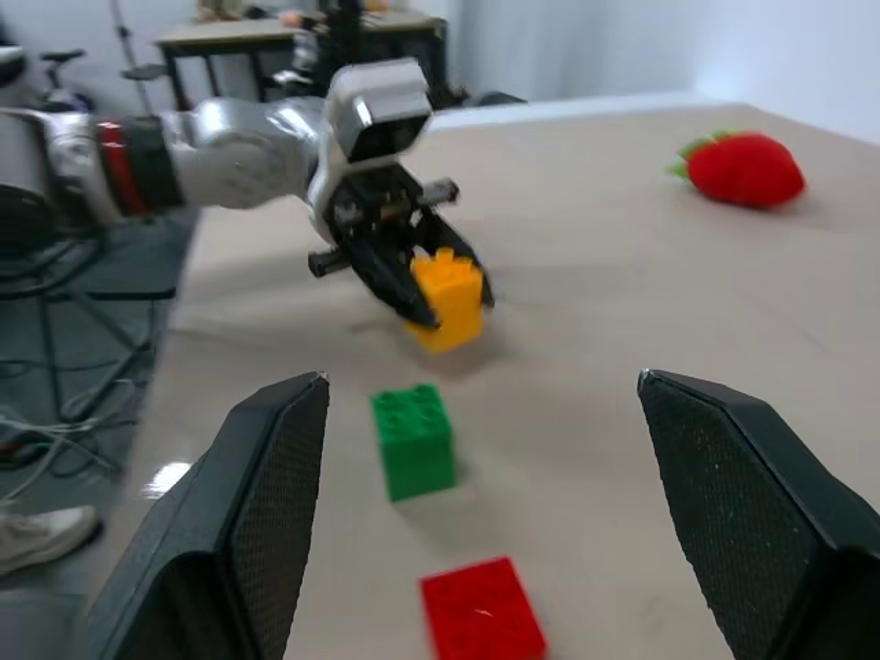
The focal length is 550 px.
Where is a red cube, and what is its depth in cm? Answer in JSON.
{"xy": [483, 630], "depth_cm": 15.1}
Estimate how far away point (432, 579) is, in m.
0.162
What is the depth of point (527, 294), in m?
0.376
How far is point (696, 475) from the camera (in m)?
0.083
